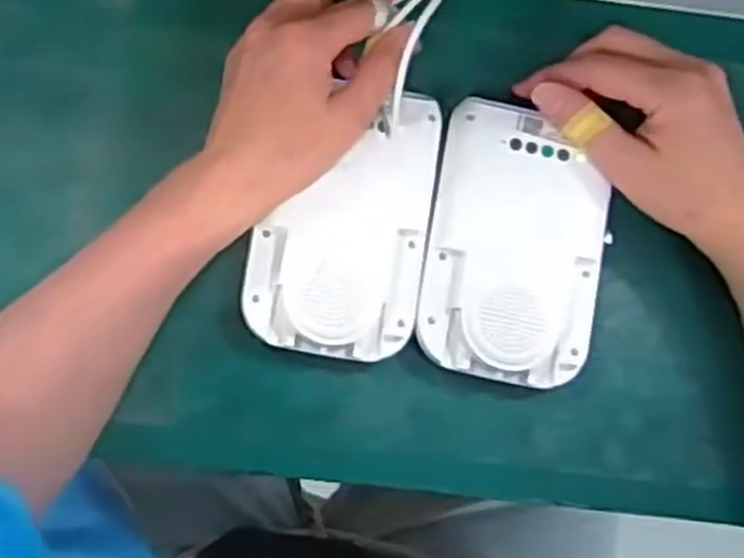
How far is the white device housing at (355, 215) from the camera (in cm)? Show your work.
Endpoints: (407, 96), (366, 364)
True span ≈ 14.9 cm
Apparent span = √((407 - 366)² + (364 - 96)²) = 271 px
Focal length ≈ 860 px
Depth = focal length × true span / apparent span = 860 × 14.9 / 271 = 47.3 cm
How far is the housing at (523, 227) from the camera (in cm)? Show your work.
Endpoints: (535, 111), (490, 381)
True span ≈ 15.1 cm
Apparent span = √((535 - 490)² + (381 - 111)²) = 274 px
Depth = focal length × true span / apparent span = 860 × 15.1 / 274 = 47.4 cm
